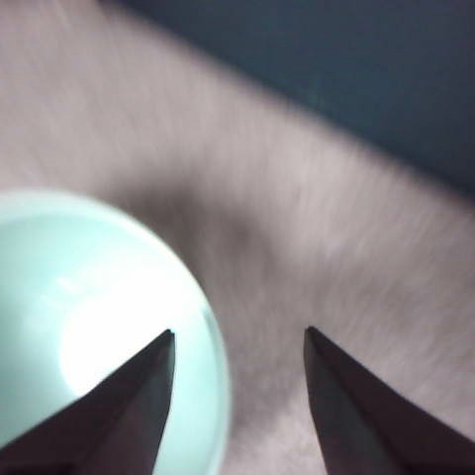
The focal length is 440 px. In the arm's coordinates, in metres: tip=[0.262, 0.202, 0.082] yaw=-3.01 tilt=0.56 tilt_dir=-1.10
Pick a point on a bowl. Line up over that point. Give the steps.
Bowl: at (31, 327)
Where the gripper would land: (268, 331)
Gap right in the picture: about -0.098 m
Gap up in the picture: about 0.000 m
Picture right, in the arm's axes = (cos(yaw), sin(yaw)) = (cos(-3.01), sin(-3.01)) = (-0.991, -0.131)
Picture up, in the arm's axes = (-sin(yaw), cos(yaw)) = (0.131, -0.991)
Move = gap right * picture right + gap up * picture up = -0.098 * (-0.991, -0.131) + 0.000 * (0.131, -0.991) = (0.097, 0.013) m
Target = tip + move = (0.262, 0.202) + (0.097, 0.013) = (0.359, 0.215) m
Length of the move = sqrt(0.097^2 + 0.013^2) = 0.098 m
Lined up to begin with (within 0.02 m)? 0.098 >= 0.02, so no
